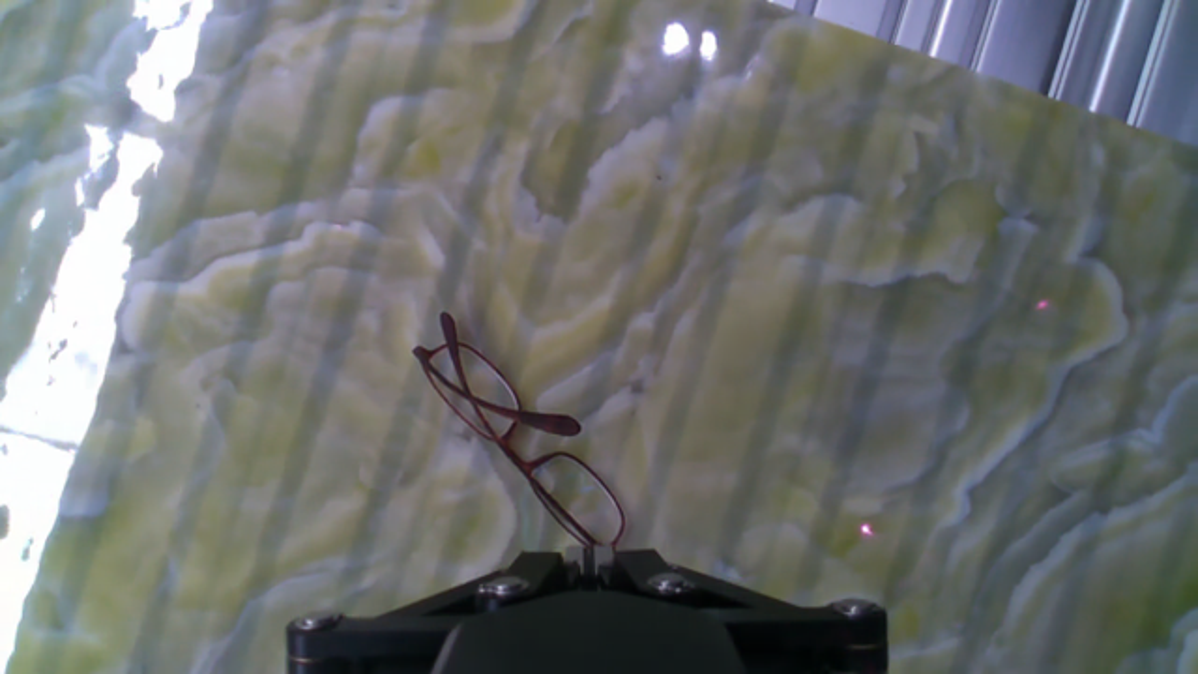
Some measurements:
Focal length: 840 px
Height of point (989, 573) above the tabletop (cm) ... 0.0
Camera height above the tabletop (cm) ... 39.1
